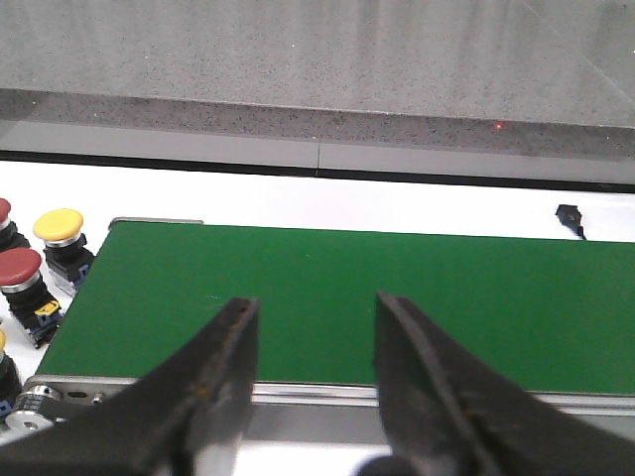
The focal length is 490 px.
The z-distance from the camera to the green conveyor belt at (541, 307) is 36.5 centimeters.
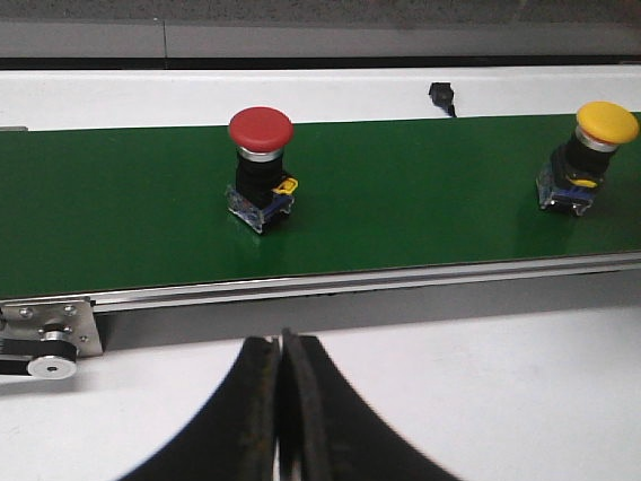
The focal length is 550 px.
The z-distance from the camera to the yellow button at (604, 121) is 35.6 centimeters.
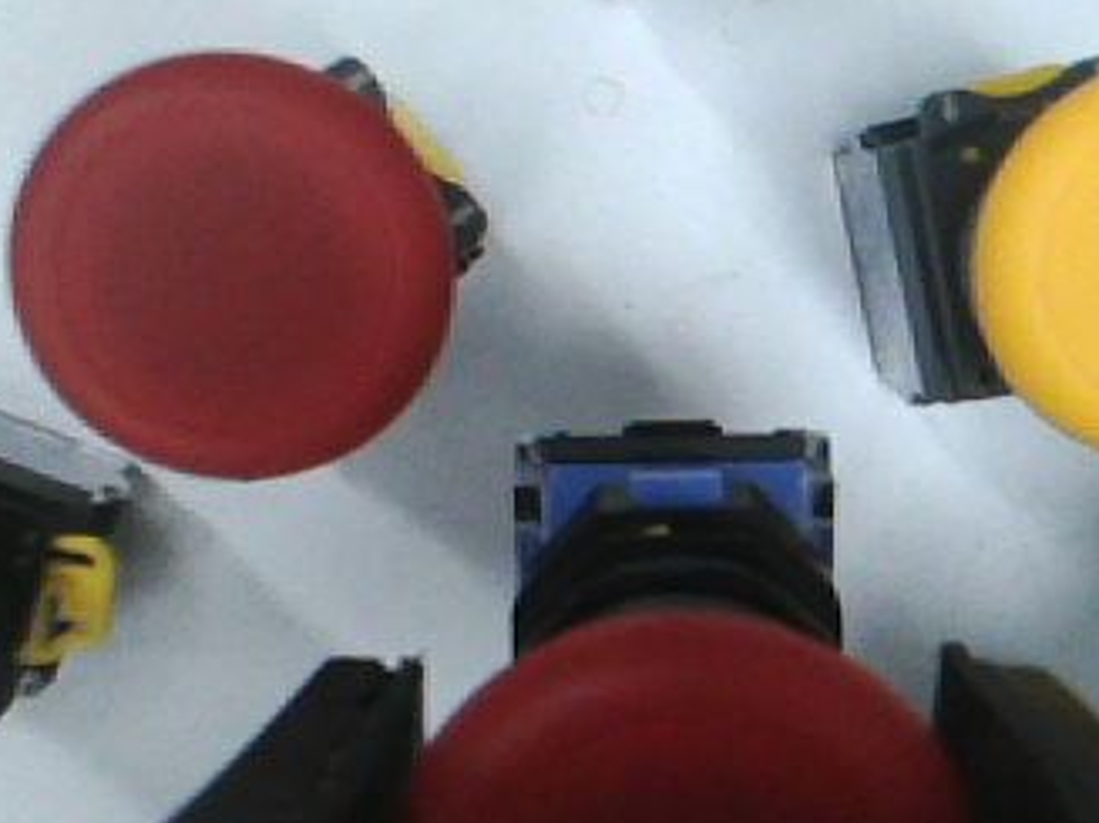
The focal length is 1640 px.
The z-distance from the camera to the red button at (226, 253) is 14.5 centimeters.
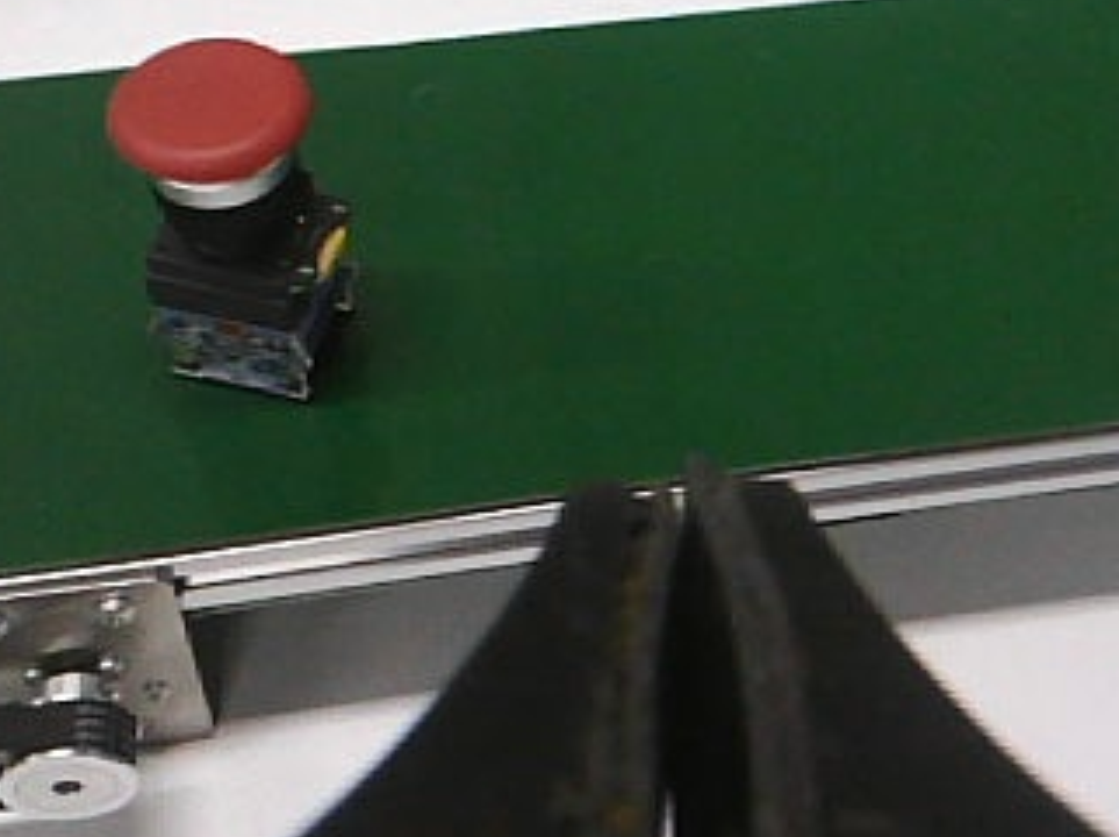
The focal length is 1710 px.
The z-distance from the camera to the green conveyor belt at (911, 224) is 41.2 centimeters.
